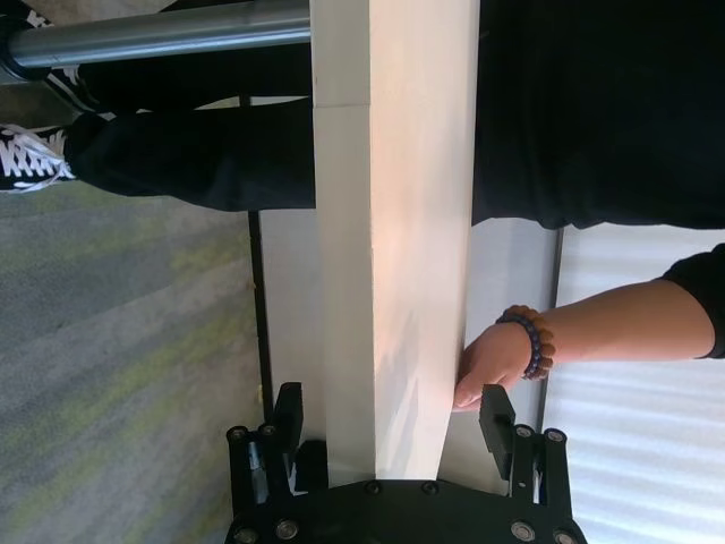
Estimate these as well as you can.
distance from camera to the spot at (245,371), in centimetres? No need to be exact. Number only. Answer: 157
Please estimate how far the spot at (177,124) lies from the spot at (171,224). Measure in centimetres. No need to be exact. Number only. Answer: 53
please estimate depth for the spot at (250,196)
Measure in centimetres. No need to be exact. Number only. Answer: 69
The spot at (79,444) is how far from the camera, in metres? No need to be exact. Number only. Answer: 0.94
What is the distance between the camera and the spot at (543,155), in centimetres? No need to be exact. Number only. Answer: 51
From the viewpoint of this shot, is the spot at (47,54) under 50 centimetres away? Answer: Yes.
